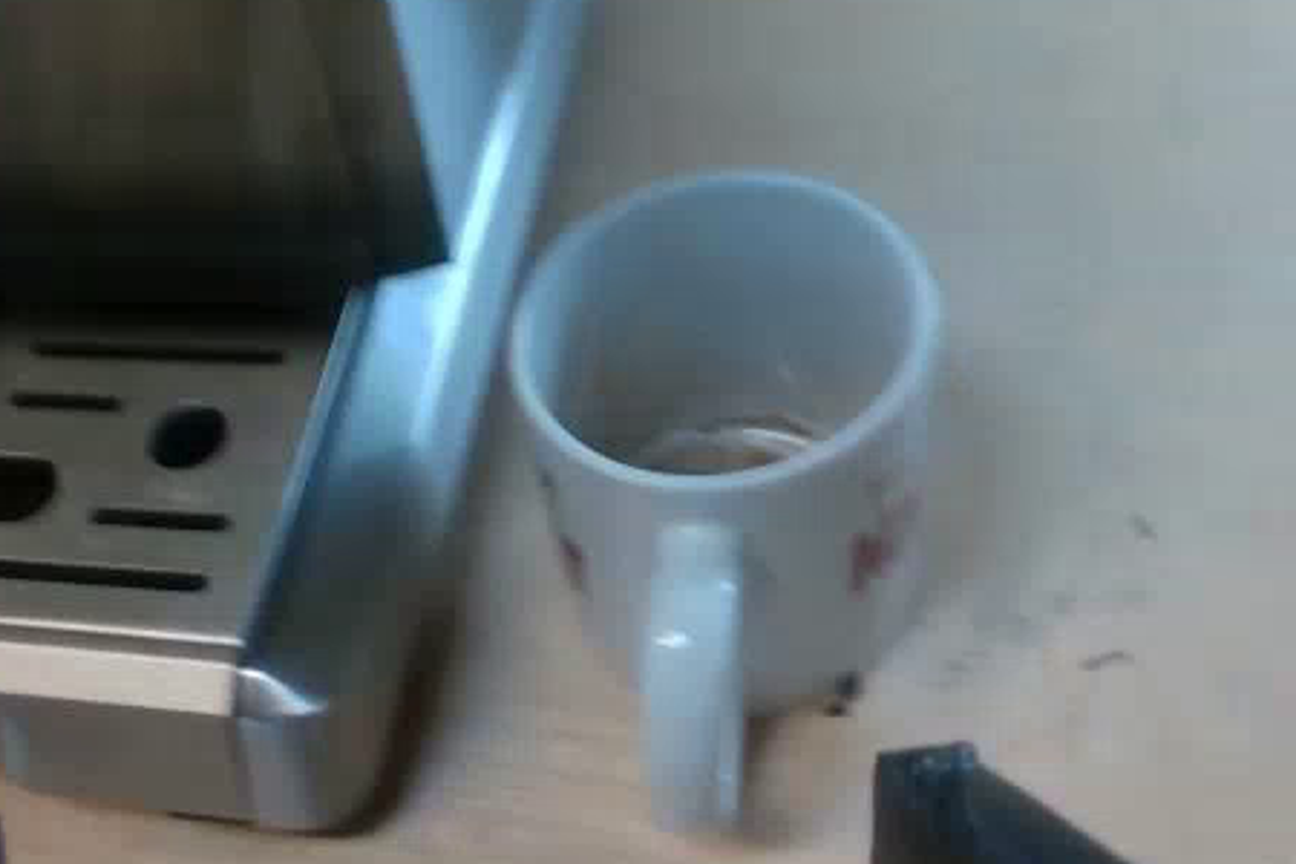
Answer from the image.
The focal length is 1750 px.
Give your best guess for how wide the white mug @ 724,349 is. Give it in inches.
3.0 in
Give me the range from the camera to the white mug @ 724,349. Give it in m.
0.393 m
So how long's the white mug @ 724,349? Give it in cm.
11.9 cm
